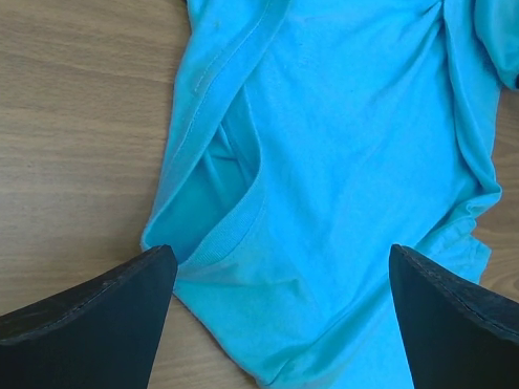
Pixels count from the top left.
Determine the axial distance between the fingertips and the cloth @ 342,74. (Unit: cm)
about 18.1 cm
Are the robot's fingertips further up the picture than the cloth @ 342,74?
no
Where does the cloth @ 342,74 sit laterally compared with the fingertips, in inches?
1.5 in right
